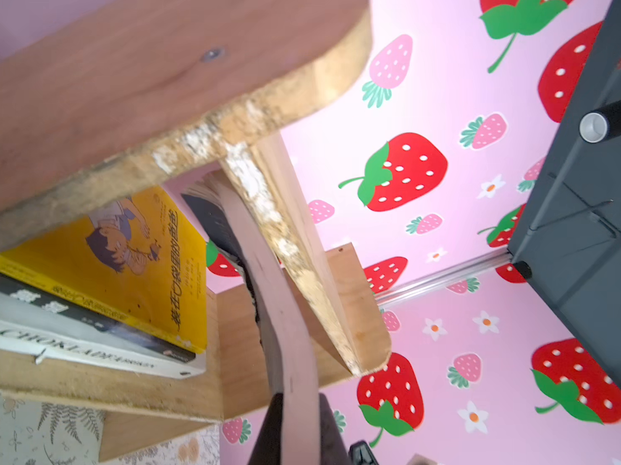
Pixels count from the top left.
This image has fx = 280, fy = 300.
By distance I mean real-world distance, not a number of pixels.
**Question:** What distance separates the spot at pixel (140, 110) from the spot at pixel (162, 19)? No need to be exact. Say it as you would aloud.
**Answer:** Eight centimetres.

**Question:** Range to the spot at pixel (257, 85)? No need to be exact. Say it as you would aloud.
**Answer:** Nine centimetres.

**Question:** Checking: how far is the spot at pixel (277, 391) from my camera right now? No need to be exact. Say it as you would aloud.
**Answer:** Nine centimetres.

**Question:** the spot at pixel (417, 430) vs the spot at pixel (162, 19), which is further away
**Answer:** The spot at pixel (417, 430).

